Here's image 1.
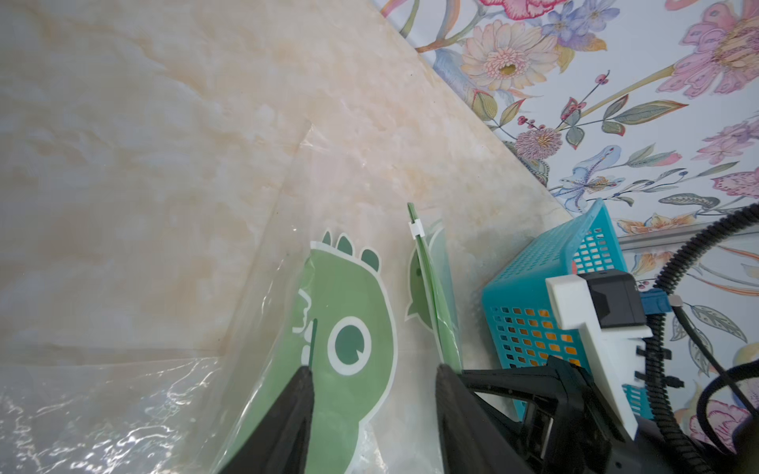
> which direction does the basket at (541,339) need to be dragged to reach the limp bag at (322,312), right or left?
left
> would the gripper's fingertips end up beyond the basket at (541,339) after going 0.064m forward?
no
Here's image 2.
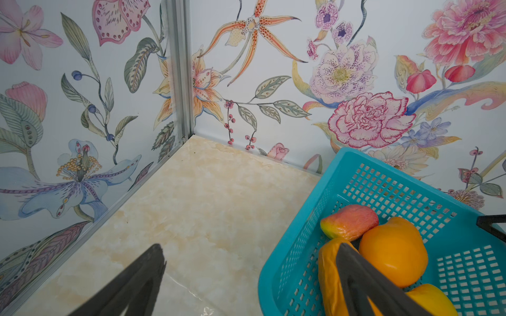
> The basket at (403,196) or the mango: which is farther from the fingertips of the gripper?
basket
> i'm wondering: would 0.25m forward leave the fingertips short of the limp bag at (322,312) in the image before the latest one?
no
